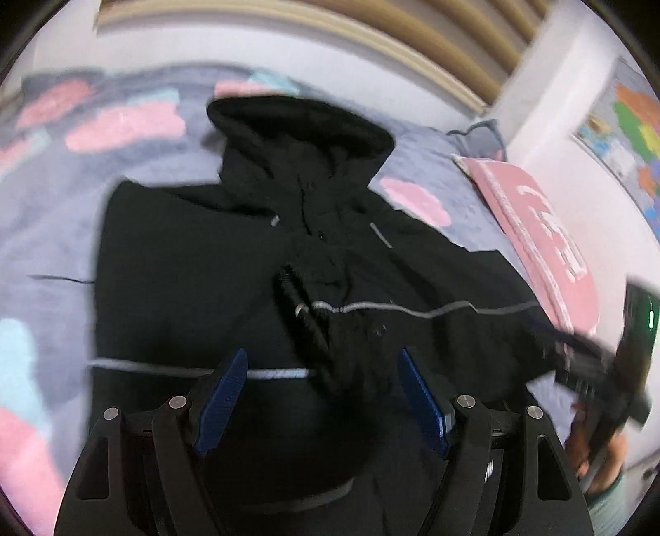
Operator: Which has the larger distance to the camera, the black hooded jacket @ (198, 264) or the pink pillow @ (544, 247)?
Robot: pink pillow
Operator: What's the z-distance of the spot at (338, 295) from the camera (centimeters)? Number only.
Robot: 20.1
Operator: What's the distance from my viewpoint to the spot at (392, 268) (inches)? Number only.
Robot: 10.1
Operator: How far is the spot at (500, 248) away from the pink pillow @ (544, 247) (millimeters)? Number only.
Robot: 163
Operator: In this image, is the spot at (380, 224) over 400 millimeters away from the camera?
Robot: no
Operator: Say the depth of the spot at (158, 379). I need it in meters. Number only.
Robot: 0.119
